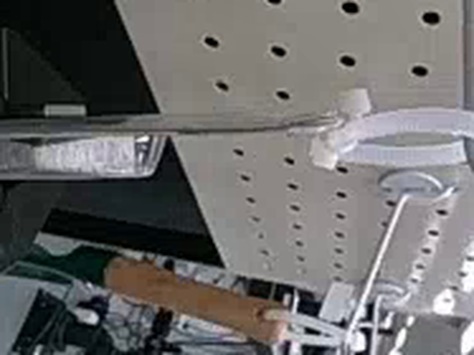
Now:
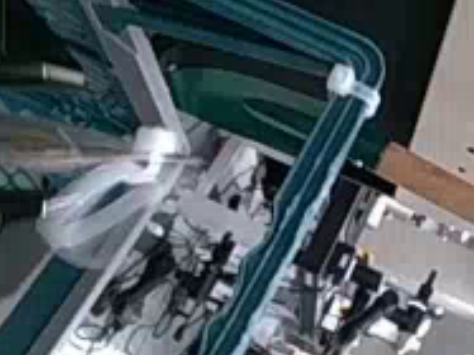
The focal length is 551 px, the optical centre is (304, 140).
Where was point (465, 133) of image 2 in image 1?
[243, 205]
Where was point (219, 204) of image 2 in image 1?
hidden
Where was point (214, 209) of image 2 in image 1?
hidden
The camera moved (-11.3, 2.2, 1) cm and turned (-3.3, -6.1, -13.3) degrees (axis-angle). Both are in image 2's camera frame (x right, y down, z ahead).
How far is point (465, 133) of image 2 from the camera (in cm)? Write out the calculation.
Same point in image 1: (243, 205)
Lens distortion: small
Corrected for the turn = (243, 205) rotated by (3.3, 6.1, 13.3) degrees = (292, 164)
Parallax in x = 292 − 465 = -173 px
Pixels from centre = 292 − 304 = -12 px
Depth = (focal length × move right − pixels from centre × move ahead) ÷ parallax = (551 × (-11.3) − (-12) × 1) ÷ (-173) = (-6226.3 − (-12)) ÷ (-173) = -6214.3 ÷ (-173) = 35.9 cm
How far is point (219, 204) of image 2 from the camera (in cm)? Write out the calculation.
Same point in image 1: hidden, so can't triangulate
Depth by eye ≈ 252.3 cm
